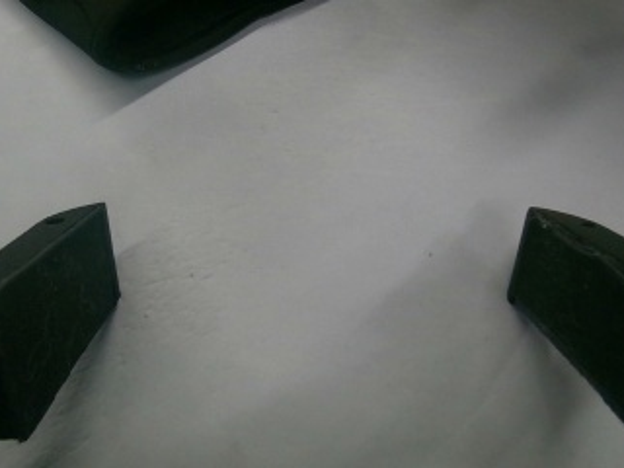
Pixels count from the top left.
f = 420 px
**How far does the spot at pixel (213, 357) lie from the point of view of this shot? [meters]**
It's about 0.090 meters away.

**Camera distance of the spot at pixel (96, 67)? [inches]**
The spot at pixel (96, 67) sits about 4.8 inches away.

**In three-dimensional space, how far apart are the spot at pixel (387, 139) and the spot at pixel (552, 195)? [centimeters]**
About 4.6 centimeters, straight-line.

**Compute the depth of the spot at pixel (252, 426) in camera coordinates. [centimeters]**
8.6 centimeters from the camera.

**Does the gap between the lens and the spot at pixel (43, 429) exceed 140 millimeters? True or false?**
false

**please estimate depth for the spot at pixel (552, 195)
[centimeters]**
I'd estimate 11.5 centimeters.

